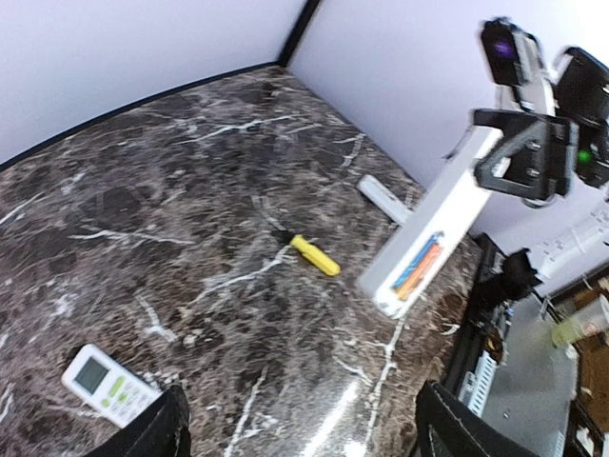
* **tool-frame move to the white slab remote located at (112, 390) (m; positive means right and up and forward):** -0.194, -0.177, 0.119
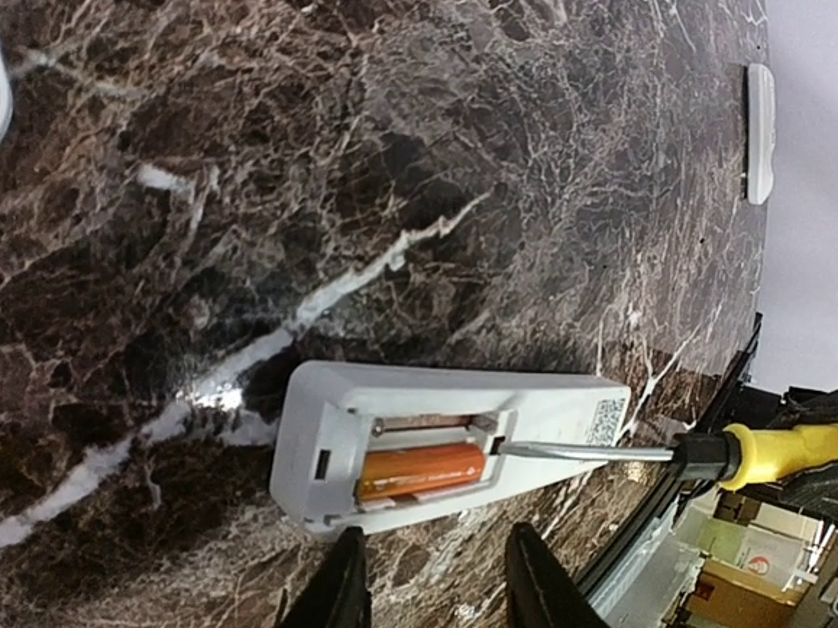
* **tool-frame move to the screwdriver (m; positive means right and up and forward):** 0.081, 0.000, 0.019
